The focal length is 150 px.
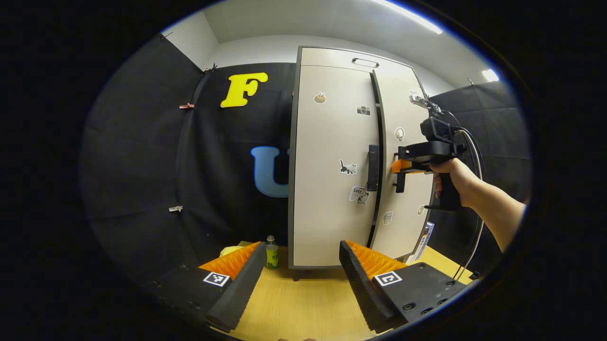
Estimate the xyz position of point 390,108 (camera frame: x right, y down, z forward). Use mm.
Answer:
(292, -244, 401)

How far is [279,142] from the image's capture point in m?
0.81

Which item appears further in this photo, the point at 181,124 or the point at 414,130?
the point at 181,124

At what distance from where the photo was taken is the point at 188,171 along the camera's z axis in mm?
717

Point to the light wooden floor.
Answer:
(304, 303)

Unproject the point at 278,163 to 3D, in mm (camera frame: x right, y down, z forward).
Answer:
(-133, -59, 812)

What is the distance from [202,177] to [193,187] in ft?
0.30

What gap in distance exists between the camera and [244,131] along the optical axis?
0.78m

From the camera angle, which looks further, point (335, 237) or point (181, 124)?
point (181, 124)

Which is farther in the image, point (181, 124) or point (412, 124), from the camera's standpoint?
point (181, 124)

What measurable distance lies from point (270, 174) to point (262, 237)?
0.47 m

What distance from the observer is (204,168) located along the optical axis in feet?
2.52

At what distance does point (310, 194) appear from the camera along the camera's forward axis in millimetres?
432

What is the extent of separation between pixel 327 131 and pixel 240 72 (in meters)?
0.89

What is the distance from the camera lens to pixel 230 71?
749 mm

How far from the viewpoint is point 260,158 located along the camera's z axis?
802 millimetres

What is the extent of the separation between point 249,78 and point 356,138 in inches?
33.35

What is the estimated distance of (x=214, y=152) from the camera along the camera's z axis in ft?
2.52
